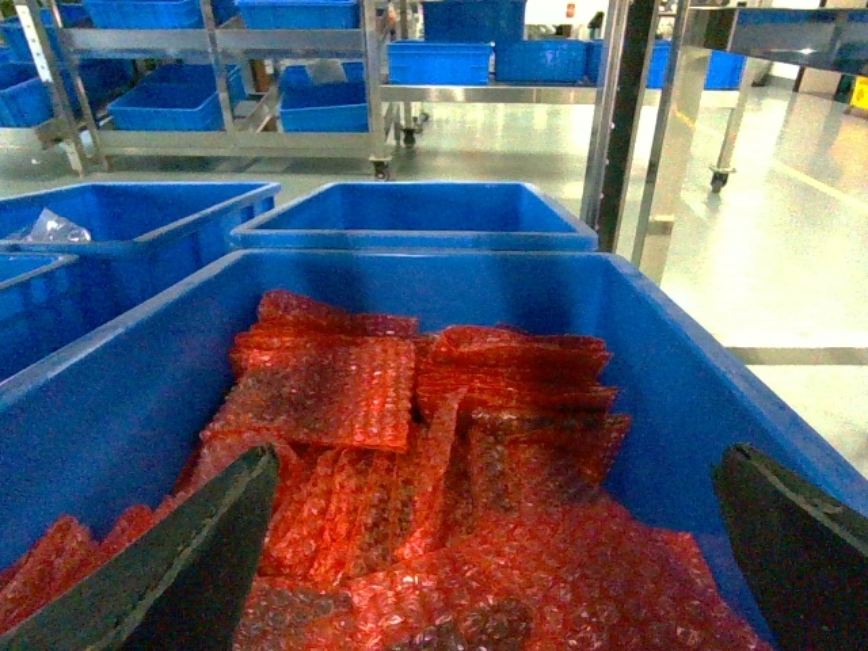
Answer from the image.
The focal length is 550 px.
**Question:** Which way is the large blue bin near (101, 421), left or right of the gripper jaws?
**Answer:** left

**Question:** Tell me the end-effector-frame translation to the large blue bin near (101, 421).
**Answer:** left by 19.3 cm, down by 11.3 cm, forward by 14.6 cm

